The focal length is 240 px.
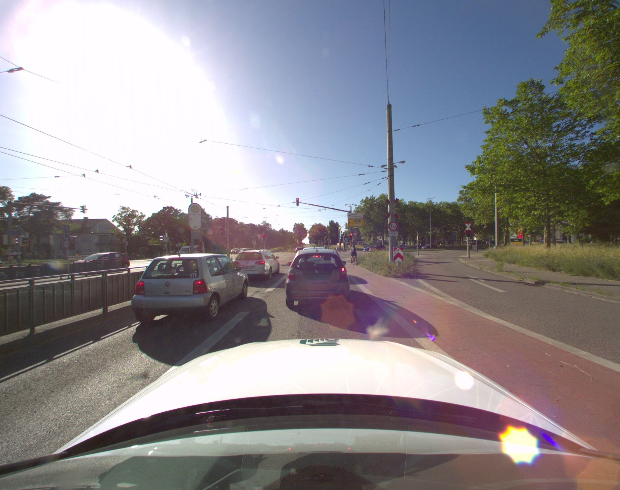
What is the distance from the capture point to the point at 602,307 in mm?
5780

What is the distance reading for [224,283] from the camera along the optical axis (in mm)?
5777

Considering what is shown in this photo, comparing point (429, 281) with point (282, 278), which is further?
point (282, 278)

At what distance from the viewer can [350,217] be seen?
3003 cm

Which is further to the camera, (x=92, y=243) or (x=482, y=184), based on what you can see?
(x=92, y=243)

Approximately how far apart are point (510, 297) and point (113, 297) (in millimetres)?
10927

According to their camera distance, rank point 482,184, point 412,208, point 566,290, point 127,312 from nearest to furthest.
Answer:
point 127,312
point 566,290
point 482,184
point 412,208

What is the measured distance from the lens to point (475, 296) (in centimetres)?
719

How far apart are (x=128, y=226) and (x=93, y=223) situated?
26988mm

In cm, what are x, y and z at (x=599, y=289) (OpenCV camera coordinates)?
(868, 131, 698)

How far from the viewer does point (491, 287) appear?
8.94 meters

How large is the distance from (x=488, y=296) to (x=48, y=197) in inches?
3945

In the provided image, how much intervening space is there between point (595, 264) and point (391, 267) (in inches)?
305

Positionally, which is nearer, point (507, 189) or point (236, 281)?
point (236, 281)

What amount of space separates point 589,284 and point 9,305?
1538cm

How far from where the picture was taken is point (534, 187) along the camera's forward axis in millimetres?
19707

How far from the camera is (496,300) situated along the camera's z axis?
6604mm

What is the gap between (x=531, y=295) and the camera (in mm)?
7330

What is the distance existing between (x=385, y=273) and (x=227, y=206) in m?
9.92

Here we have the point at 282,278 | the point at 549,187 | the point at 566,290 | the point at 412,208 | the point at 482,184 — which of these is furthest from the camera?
the point at 412,208

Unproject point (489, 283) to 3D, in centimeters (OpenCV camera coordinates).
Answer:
(743, 156, 977)

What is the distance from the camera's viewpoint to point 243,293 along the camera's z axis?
7.41m

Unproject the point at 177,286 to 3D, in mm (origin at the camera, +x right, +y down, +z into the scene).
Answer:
(-2687, 836, 4977)
